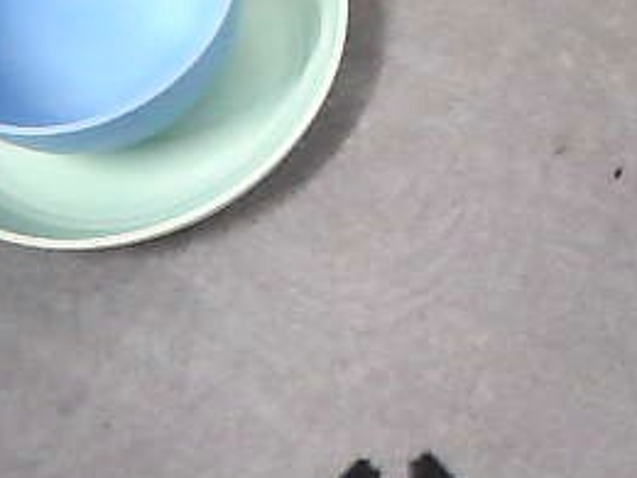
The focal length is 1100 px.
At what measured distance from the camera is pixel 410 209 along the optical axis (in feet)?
1.42

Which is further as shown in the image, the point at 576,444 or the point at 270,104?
the point at 270,104

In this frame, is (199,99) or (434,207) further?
(199,99)

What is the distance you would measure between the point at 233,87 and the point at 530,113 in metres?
0.12

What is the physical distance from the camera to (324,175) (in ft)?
1.46

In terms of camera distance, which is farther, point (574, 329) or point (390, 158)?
point (390, 158)

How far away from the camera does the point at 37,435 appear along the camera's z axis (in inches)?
16.56

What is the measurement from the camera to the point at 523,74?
0.45 m

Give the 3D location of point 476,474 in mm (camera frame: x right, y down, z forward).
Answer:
(56, 83, 387)

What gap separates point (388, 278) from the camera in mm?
421

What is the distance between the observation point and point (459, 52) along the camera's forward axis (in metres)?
0.46

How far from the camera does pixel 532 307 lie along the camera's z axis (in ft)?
1.34

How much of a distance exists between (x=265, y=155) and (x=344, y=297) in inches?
2.64

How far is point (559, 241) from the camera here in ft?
1.36

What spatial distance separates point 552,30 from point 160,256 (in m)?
0.18

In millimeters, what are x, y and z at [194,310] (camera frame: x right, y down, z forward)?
(-48, 27, 430)

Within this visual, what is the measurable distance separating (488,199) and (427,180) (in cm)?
2.6
